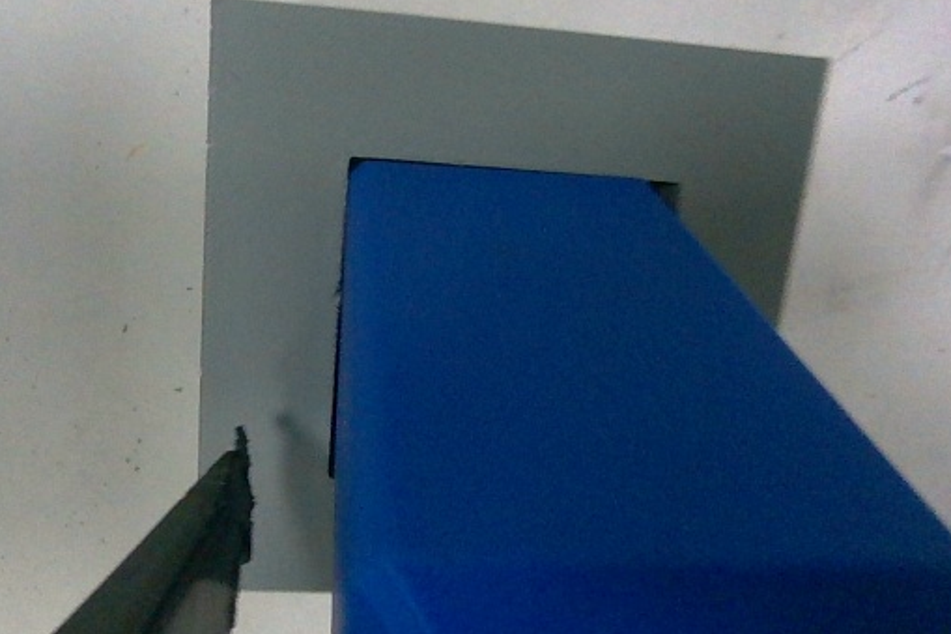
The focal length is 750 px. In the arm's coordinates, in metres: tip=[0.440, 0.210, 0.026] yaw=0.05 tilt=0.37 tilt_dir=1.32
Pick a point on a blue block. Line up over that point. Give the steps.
Blue block: at (615, 520)
Going straight down, the gripper lands at: (440, 458)
Offset right in the picture ≈ 0.005 m
Offset up in the picture ≈ 0.014 m, after correcting for the viewing angle (in raw pixels, the point is below the landing spot)
Picture right, in the arm's axes = (cos(yaw), sin(yaw)) = (cos(0.05), sin(0.05)) = (0.999, 0.050)
Picture up, in the arm's axes = (-sin(yaw), cos(yaw)) = (-0.050, 0.999)
Move = offset right × picture right + offset up × picture up = 0.005 × (0.999, 0.050) + 0.014 × (-0.050, 0.999) = (0.004, 0.014) m
Goal = tip + move = (0.440, 0.210) + (0.004, 0.014) = (0.444, 0.224) m
Distance to move = √(0.004² + 0.014²) = 0.015 m
Lined up before moving (within 0.02 m)? 0.015 < 0.02, so yes
